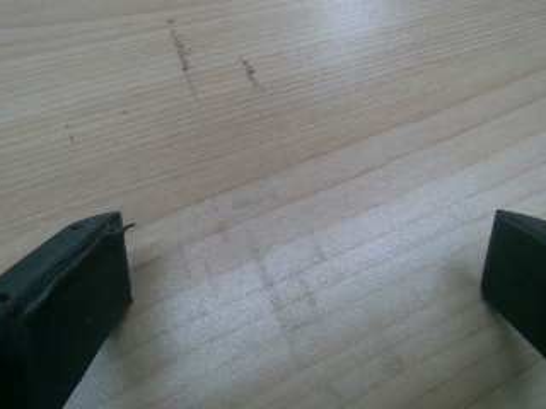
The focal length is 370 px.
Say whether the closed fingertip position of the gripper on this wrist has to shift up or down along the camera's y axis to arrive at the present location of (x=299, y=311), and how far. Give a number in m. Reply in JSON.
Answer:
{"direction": "down", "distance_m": 0.020}

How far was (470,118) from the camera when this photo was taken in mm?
124

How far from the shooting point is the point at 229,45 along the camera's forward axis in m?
0.138

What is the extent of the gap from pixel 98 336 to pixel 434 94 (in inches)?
4.89

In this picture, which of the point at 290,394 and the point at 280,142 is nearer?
the point at 290,394

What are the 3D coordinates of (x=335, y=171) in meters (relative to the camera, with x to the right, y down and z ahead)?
(0.019, -0.010, 0.114)

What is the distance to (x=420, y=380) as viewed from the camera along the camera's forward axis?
88 millimetres

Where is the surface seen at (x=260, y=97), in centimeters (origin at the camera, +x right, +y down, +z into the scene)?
(-0.4, -3.6, 12.7)

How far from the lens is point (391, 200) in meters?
0.110

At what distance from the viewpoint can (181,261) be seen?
0.101 metres

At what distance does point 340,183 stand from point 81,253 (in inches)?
2.87

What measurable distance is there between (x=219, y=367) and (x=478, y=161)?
98mm

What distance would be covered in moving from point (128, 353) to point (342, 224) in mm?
66

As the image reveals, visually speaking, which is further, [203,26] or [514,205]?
[203,26]

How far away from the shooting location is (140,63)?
0.438ft

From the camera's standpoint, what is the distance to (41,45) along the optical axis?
138 mm

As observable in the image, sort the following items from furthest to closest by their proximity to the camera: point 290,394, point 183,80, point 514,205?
1. point 183,80
2. point 514,205
3. point 290,394

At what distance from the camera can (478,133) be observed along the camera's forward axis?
0.121m

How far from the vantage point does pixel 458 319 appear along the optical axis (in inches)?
3.73

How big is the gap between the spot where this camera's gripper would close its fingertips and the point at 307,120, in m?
0.037

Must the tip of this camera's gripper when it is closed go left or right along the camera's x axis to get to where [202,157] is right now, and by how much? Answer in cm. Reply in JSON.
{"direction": "left", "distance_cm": 3.0}

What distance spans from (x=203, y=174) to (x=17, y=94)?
0.247 ft

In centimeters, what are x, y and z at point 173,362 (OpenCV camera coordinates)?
(-2.4, 3.9, 9.0)

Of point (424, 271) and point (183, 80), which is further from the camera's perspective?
point (183, 80)

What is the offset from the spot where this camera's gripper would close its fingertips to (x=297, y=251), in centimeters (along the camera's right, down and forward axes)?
(-0.1, 0.5, -1.1)

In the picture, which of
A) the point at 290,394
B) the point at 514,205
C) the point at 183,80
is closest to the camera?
the point at 290,394

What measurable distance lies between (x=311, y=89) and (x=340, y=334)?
81 millimetres
